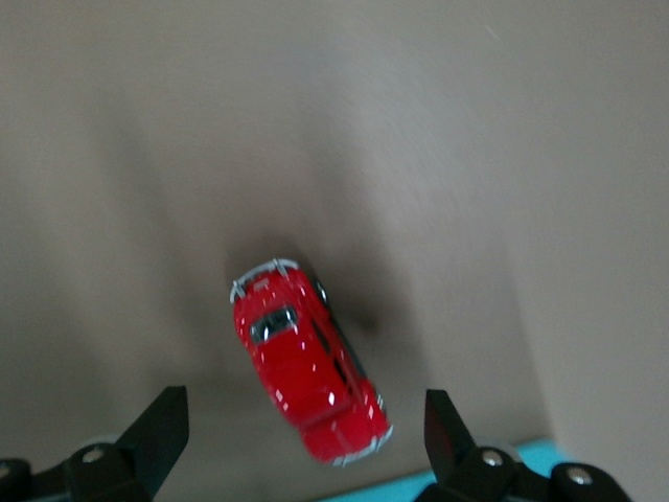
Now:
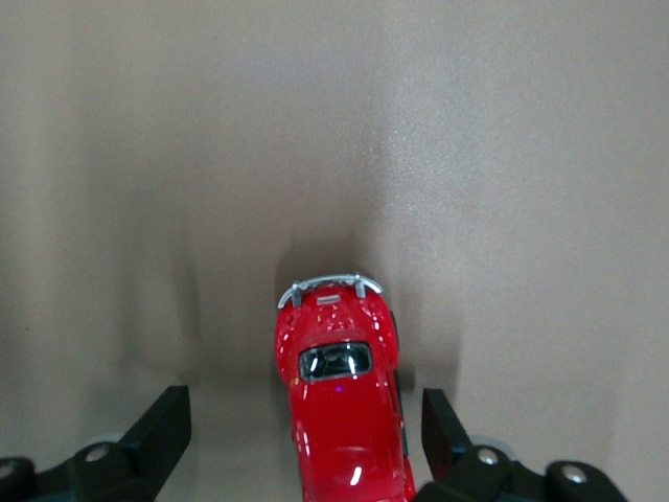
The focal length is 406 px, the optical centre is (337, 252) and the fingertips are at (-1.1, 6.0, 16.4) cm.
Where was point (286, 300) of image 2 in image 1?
[234, 295]
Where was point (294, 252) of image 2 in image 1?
[232, 259]
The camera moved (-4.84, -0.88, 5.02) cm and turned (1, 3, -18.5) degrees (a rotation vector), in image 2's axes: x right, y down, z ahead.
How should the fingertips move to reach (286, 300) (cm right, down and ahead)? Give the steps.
Same point in image 1: (234, 295)
Lens distortion: small
Without the rotation = (234, 295) rotated by (-1, -3, 18.5) degrees = (202, 264)
Parallax in x = 202 - 286 = -84 px
Pixels from centre = 202 - 337 = -135 px
Depth = (focal length · move right - pixels from centre · move ahead) / parallax = (406 · (-4.84) - (-135) · 5.02) / (-84) = (-1965.04 - (-677.7)) / (-84) = -1287.34 / (-84) = 15.3 cm
Right of the camera = (x - centre x) · depth / focal length = (286 - 337) · 15.3 / 406 = -1.9 cm
Down from the camera = (y - centre y) · depth / focal length = (300 - 252) · 15.3 / 406 = 1.8 cm
From the fingertips = (right, down, depth) - fingertips = (-1.9, 1.8, 15.3) - (-1.1, 6.0, 16.4) = (-0.8, -4.2, -1.1) cm
Between the fingers? no
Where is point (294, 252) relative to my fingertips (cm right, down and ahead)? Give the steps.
Same point in image 1: (232, 259)
Lens distortion: small
Without the rotation = (232, 259) rotated by (-1, -3, 18.5) degrees = (212, 229)
Parallax in x = 212 - 294 = -82 px
Pixels from centre = 212 - 337 = -125 px
Depth = (focal length · move right - pixels from centre · move ahead) / parallax = (406 · (-4.84) - (-125) · 5.02) / (-82) = (-1965.04 - (-627.5)) / (-82) = -1337.54 / (-82) = 16.3 cm
Right of the camera = (x - centre x) · depth / focal length = (294 - 337) · 16.3 / 406 = -1.7 cm
Down from the camera = (y - centre y) · depth / focal length = (252 - 252) · 16.3 / 406 = 0.0 cm
From the fingertips = (right, down, depth) - fingertips = (-1.7, 0.0, 16.3) - (-1.1, 6.0, 16.4) = (-0.6, -6.0, -0.1) cm
Between the fingers? no
